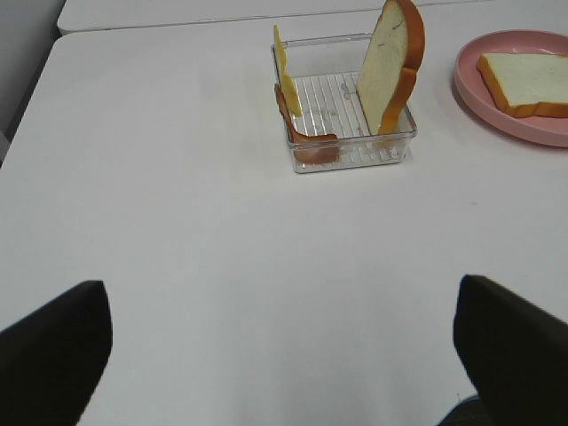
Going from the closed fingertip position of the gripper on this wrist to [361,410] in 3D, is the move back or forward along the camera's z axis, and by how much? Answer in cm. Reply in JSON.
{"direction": "forward", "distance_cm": 20.4}

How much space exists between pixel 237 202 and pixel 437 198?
0.680 ft

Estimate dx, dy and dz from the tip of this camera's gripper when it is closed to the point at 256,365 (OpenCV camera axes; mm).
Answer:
(-21, 104, 228)

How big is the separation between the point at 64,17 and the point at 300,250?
0.580 m

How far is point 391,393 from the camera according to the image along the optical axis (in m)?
0.332

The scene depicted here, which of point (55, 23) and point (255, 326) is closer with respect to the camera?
point (255, 326)

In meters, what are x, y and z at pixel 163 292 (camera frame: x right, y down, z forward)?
(-0.106, 0.088, 0.393)

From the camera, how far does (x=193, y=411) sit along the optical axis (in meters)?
0.329

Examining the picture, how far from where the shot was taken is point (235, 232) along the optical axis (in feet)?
1.417

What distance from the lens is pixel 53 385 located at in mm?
93

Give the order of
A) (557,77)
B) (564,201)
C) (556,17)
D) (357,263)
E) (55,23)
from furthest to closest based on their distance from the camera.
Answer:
(55,23) → (556,17) → (557,77) → (564,201) → (357,263)

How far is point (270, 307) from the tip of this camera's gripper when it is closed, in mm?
268

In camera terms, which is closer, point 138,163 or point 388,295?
point 388,295

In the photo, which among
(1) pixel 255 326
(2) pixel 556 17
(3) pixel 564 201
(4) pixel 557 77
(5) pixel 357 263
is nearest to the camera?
(1) pixel 255 326

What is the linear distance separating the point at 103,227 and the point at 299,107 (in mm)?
269

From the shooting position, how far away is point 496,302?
10.2 centimetres

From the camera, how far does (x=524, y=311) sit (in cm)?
9.6

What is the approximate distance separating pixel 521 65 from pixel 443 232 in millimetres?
271

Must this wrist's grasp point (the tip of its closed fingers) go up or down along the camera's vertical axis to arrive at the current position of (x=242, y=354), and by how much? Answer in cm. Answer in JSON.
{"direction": "down", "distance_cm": 9.8}

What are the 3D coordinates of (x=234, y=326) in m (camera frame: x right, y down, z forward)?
(-0.040, 0.112, 0.370)

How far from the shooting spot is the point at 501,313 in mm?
99

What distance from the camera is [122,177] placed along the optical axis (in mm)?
485

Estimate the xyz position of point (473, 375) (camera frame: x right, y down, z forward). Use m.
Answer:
(0.049, 0.047, 0.113)

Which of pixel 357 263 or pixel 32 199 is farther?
pixel 32 199

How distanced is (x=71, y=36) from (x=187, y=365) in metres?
0.552

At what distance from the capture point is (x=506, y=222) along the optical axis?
1.412 feet

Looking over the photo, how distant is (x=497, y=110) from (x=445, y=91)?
0.084m
